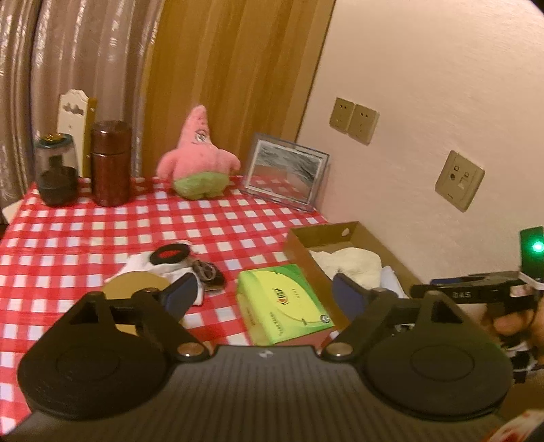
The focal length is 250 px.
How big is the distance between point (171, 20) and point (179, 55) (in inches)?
4.19

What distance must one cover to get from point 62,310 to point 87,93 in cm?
134.7

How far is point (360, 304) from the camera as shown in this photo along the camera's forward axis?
0.10 meters

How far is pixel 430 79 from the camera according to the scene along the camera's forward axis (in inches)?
15.19

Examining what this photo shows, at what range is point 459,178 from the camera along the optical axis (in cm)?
36.3

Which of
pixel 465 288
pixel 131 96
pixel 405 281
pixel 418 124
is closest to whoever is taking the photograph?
pixel 465 288

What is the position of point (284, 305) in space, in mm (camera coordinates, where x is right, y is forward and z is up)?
(27, 326, -117)

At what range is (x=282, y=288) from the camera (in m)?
0.35

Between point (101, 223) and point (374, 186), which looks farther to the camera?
point (374, 186)

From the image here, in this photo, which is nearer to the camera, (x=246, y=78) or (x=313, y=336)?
(x=313, y=336)

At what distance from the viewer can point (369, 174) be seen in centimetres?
58.1

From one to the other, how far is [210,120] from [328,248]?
47.5 centimetres

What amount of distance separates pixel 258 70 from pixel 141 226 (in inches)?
20.67

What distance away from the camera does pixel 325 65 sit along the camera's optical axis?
0.68m

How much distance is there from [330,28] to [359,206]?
1.882 feet

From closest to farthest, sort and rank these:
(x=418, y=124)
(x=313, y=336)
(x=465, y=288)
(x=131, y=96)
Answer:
(x=465, y=288) < (x=313, y=336) < (x=418, y=124) < (x=131, y=96)

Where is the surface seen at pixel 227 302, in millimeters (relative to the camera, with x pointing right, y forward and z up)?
(-63, 407, -143)

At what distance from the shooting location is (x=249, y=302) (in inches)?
13.41

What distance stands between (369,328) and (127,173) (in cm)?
61.6

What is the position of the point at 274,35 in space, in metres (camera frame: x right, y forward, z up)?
(0.027, 0.595, 0.520)

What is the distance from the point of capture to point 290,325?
30.0cm

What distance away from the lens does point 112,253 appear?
42.8 centimetres

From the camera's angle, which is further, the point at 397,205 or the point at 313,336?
the point at 397,205
